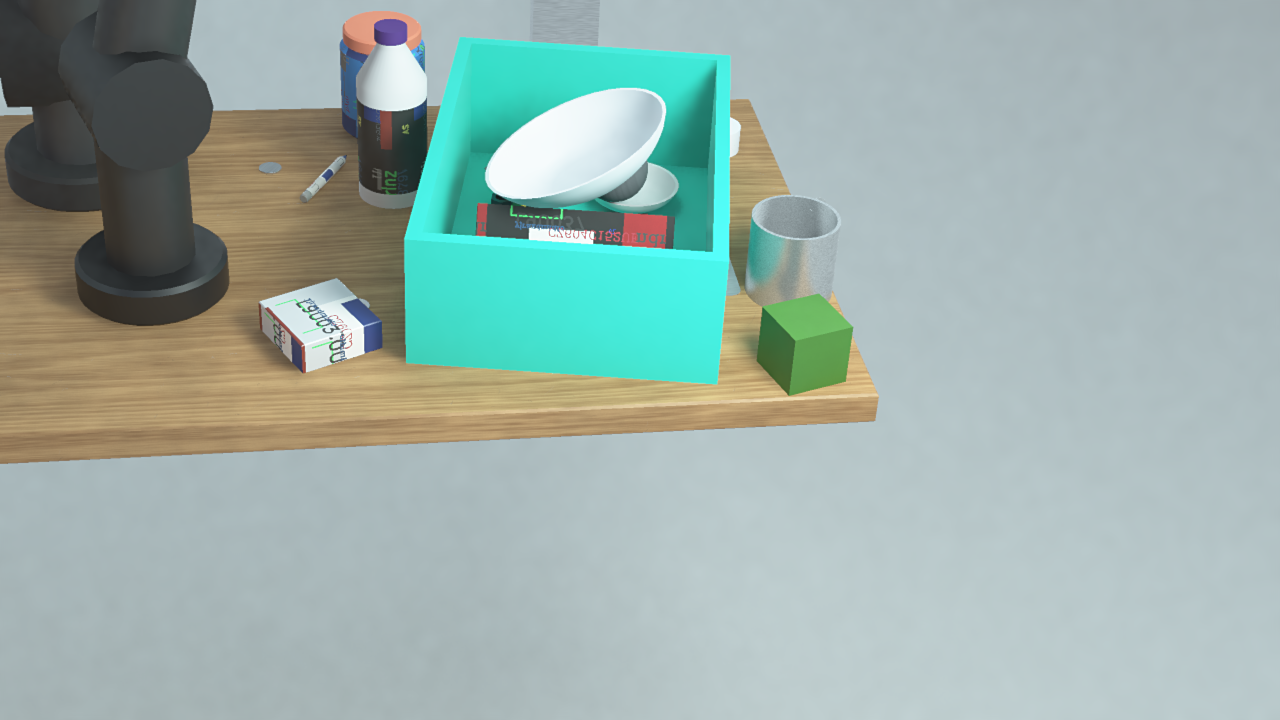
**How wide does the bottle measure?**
0.06 metres

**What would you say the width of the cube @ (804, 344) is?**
0.09 metres

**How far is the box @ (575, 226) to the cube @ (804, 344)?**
0.23 metres

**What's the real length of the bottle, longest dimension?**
0.18 metres

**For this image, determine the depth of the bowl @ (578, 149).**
1.77 metres

